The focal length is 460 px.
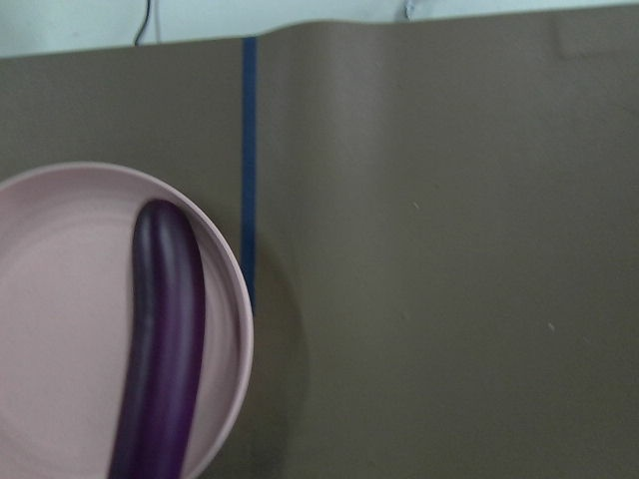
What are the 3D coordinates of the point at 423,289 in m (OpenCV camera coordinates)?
(0.064, 0.029, 0.287)

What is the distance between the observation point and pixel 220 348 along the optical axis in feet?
0.940

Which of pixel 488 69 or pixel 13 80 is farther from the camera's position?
pixel 13 80

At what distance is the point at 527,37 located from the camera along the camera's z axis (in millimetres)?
295

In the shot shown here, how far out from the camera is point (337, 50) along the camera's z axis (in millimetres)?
307

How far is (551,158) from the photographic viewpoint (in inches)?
11.26

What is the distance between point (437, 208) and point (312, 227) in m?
0.080

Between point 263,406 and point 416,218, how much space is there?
152 mm

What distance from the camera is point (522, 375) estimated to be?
0.276 metres

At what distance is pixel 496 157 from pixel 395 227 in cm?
7.6

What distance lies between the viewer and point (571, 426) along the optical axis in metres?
0.272

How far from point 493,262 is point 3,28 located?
49.6 centimetres

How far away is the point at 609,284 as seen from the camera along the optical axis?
0.276 meters

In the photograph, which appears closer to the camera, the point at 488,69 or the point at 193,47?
the point at 488,69

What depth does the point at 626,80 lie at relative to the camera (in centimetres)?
28.5

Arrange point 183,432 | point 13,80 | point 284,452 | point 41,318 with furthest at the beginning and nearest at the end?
point 13,80 > point 41,318 > point 284,452 > point 183,432

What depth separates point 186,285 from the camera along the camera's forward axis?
10.72 inches

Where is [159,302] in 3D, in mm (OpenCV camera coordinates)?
(-93, 35, 269)

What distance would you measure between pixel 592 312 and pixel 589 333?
0.013 m

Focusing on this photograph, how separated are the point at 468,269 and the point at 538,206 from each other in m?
0.058

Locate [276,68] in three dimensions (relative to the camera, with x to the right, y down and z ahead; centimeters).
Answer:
(-2.9, -11.7, 31.1)

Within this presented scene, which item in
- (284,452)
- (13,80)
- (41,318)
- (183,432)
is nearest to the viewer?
(183,432)

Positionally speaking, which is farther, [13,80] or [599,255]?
[13,80]
